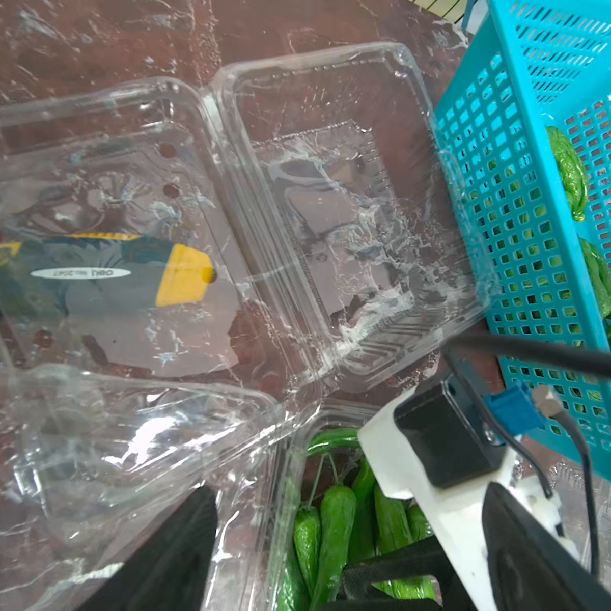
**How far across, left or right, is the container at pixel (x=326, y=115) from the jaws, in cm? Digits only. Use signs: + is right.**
-1.6

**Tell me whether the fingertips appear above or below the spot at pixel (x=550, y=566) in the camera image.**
above

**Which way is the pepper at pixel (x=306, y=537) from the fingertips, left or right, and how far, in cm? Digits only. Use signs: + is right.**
-2.4

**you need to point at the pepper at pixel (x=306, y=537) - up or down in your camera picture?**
down

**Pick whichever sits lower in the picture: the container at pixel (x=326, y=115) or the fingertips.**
the fingertips

